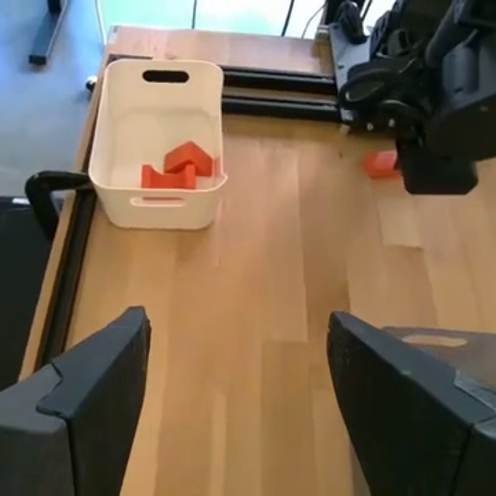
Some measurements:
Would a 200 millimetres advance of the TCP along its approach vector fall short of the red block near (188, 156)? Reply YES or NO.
YES
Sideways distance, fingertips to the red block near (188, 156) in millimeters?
26 millimetres to the left
